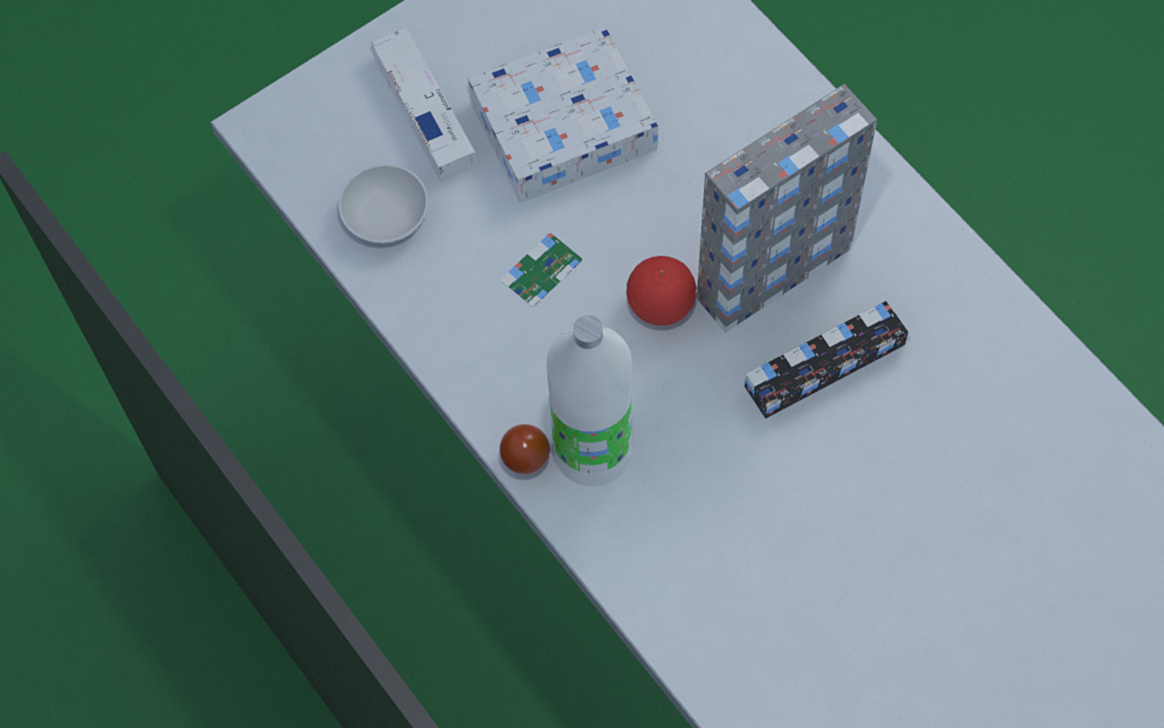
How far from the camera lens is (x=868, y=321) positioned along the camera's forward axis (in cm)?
238.2

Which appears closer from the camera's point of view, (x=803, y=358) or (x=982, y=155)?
(x=803, y=358)

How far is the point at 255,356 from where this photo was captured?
10.787ft

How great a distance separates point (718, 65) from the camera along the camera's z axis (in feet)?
8.449

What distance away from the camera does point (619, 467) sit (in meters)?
2.323

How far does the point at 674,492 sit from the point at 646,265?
0.262m

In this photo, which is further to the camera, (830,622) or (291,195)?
(291,195)

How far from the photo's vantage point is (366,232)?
8.123ft

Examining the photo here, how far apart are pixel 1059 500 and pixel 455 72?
89.4cm

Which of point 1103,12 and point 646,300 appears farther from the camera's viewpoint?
point 1103,12

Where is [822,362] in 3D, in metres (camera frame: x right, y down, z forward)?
(0.272, -0.002, 2.361)

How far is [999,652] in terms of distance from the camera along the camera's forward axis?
2.250 metres

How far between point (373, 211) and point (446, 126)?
0.136 meters

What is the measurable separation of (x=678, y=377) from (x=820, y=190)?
0.286 m

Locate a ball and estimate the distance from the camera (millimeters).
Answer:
(524, 449), 2303 millimeters

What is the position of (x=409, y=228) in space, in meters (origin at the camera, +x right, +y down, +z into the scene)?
(-0.204, -0.160, 2.473)

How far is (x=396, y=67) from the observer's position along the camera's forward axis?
8.334 feet

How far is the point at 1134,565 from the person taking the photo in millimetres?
2289
